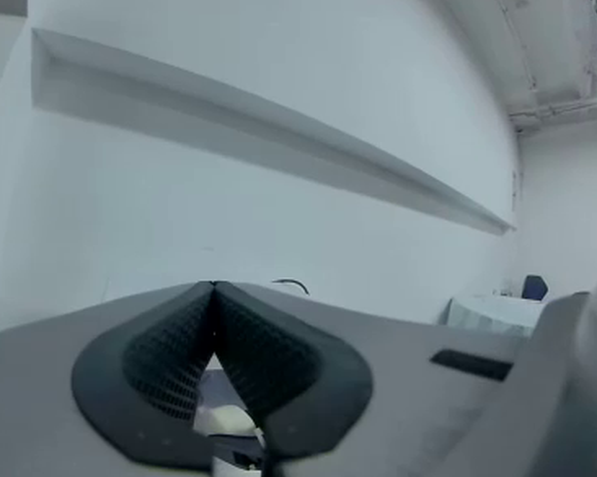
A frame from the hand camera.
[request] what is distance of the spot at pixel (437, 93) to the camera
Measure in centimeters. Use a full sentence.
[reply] The camera depth at the spot at pixel (437, 93) is 113.4 cm.
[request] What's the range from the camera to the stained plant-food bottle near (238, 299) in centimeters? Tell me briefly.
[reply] This photo doesn't show any stained plant-food bottle.
